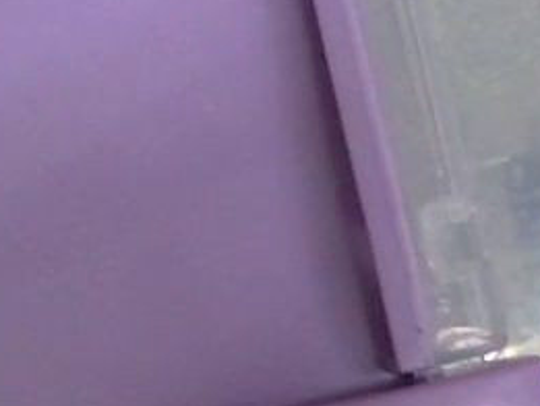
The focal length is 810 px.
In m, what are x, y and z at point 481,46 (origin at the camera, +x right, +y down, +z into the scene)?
(0.027, -0.020, 0.106)

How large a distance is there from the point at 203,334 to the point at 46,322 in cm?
1.9

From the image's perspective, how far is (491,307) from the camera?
9.7cm

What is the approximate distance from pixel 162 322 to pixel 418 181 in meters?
0.035

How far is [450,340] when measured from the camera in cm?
9.2

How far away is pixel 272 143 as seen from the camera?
0.099 m

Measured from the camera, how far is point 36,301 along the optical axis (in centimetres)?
9.7

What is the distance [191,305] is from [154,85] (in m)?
0.027

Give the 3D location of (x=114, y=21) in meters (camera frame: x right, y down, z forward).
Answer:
(-0.018, -0.021, 0.104)

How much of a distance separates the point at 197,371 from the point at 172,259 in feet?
0.044

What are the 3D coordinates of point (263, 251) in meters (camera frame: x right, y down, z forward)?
(-0.001, 0.006, 0.096)

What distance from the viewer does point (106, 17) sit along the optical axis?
104 millimetres

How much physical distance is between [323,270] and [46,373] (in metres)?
0.036

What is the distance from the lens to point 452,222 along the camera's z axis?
0.098m

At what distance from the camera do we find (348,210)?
9.7 cm

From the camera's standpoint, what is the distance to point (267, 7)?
103 mm

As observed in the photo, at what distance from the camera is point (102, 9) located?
104 mm
